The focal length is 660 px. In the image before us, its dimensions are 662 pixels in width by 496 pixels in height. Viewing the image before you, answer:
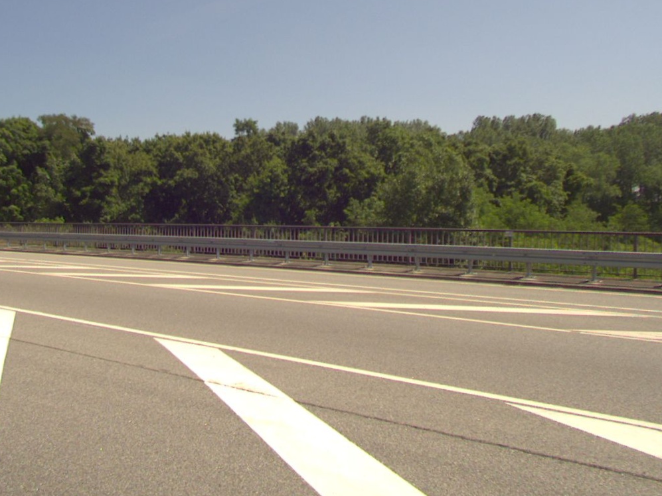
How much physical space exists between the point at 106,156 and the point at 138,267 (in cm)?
2130

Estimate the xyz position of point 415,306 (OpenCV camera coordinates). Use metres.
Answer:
(1.30, 0.87, 10.81)

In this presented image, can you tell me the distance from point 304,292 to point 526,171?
6293cm

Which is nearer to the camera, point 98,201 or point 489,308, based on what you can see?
point 489,308

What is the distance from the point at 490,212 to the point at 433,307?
136 ft

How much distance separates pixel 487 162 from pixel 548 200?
6.54 metres

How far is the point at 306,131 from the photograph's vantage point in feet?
148

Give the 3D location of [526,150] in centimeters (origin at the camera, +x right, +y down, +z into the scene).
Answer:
(1996, -988, 7147)

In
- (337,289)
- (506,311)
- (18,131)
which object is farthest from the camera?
(18,131)

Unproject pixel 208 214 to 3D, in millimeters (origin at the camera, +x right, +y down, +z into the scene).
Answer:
(-10832, -2840, 57491)

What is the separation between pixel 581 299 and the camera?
41.1ft

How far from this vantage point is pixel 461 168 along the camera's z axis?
41.6 metres

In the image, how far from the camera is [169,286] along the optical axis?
43.5ft

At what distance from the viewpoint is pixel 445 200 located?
130 ft

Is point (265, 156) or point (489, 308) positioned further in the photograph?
point (265, 156)

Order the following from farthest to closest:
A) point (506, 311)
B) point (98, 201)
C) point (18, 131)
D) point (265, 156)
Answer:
point (18, 131)
point (265, 156)
point (98, 201)
point (506, 311)

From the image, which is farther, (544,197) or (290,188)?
(544,197)

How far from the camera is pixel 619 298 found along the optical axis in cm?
1280

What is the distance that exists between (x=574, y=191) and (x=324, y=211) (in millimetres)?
45631

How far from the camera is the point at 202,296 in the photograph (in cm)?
1162

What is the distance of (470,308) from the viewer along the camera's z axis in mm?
10785

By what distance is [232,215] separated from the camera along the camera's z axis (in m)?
48.7

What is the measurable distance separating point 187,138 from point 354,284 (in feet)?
151
